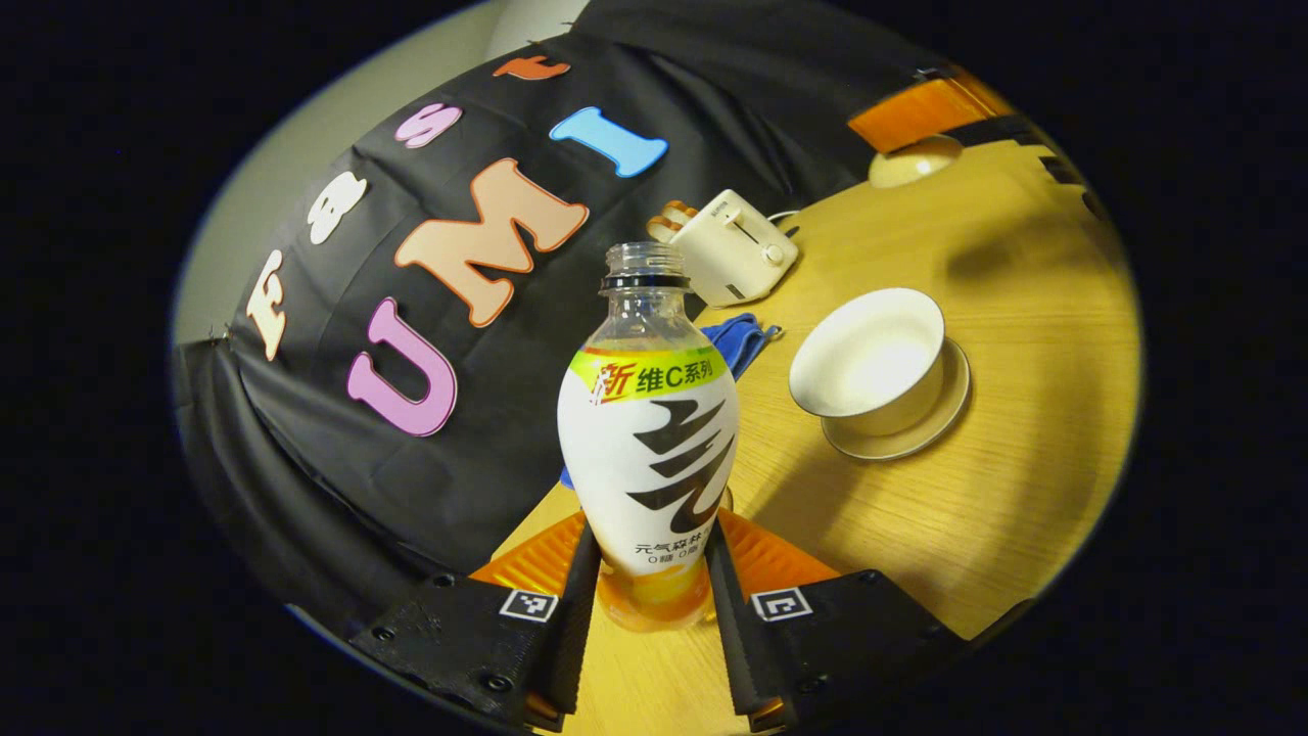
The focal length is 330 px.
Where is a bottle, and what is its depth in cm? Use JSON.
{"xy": [647, 392], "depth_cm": 8.3}
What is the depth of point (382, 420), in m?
0.572
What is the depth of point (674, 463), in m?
0.084
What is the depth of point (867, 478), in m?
0.144
